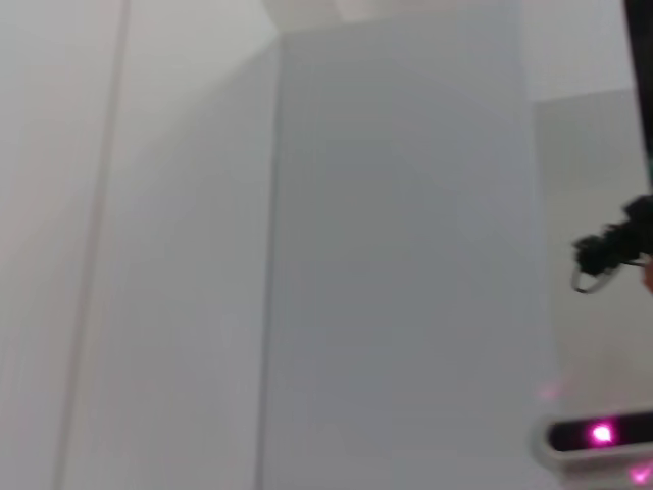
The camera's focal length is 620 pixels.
What depth would a depth sensor at the camera report for point 24,467? I need it in cm. A rough figure will do. 46 cm.
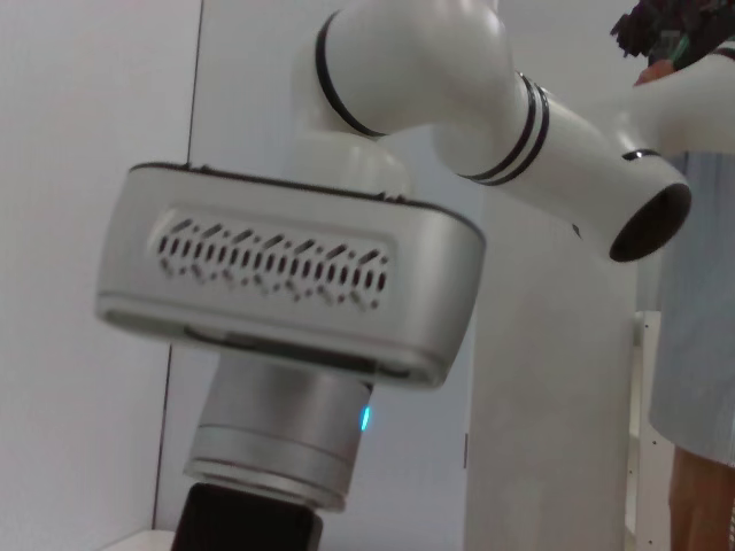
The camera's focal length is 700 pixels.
What depth would a depth sensor at the camera report for point 172,35? I need it in cm. A rough figure will do. 89 cm.
